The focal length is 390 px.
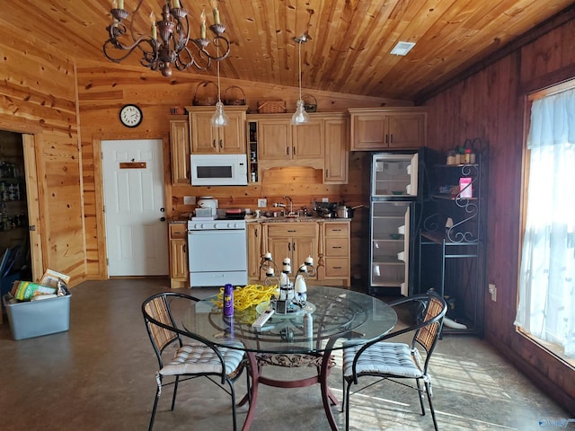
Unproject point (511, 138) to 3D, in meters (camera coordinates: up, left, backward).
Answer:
(0.60, -1.76, -3.08)

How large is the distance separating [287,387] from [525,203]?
2198 mm

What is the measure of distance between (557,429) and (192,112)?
188 inches

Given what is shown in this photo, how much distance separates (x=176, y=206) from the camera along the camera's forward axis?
566 cm

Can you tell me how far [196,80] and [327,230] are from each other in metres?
2.76

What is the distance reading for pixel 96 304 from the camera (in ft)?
15.1

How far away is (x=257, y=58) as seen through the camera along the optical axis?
167 inches

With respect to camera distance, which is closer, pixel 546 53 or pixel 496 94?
pixel 546 53

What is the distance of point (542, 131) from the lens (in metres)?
2.71

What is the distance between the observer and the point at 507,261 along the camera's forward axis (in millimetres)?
3170

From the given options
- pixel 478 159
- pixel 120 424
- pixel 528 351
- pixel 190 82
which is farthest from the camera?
pixel 190 82

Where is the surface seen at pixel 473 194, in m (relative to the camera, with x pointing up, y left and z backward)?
(0.19, -1.66, -3.50)

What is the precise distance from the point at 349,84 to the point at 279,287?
3270 millimetres

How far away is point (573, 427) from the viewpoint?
7.39ft

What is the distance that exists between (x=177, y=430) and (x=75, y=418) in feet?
2.23

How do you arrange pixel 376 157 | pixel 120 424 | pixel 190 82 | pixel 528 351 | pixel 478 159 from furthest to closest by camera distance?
pixel 190 82 → pixel 376 157 → pixel 478 159 → pixel 528 351 → pixel 120 424

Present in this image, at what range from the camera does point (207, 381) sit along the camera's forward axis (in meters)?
2.85

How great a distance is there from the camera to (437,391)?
2670mm

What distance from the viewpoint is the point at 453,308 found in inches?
152

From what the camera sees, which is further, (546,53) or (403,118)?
(403,118)

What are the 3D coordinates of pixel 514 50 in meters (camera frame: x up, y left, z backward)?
(1.24, -1.71, -2.96)

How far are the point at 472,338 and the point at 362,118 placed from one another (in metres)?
2.80

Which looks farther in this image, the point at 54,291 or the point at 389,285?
the point at 389,285
